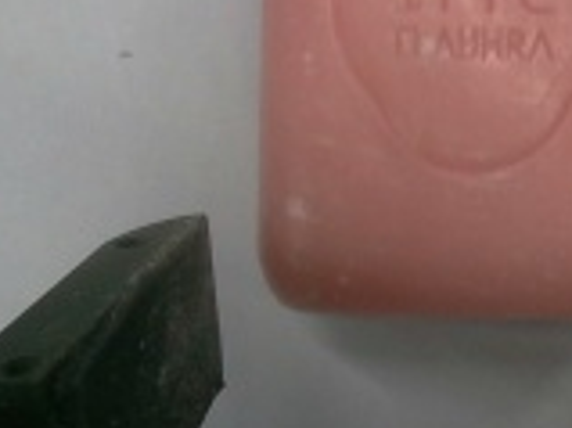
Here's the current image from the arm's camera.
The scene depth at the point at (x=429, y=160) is 3 in.
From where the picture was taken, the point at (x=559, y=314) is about 3 in away.
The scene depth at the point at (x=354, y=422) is 5 in.
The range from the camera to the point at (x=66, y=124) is 5 in.
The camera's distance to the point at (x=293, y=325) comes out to 5 in.
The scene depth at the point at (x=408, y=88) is 3 in.
